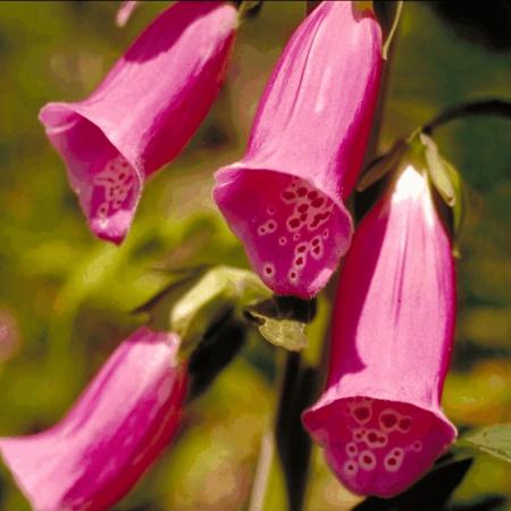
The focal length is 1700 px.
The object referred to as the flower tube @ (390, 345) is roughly five centimetres long.
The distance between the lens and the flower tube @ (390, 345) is twenty-five centimetres.
